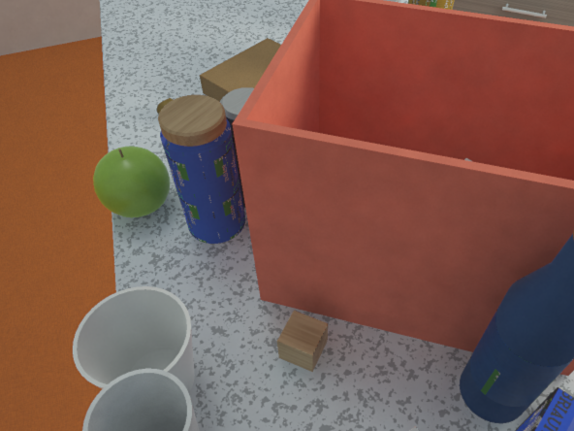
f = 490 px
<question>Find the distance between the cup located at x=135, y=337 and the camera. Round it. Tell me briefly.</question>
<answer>Approximately 0.44 meters.</answer>
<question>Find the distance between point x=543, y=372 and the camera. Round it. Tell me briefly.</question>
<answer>Approximately 0.33 meters.</answer>
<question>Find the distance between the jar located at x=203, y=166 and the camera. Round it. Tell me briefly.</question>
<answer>Approximately 0.46 meters.</answer>
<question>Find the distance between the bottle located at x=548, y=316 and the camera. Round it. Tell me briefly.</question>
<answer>Approximately 0.29 meters.</answer>
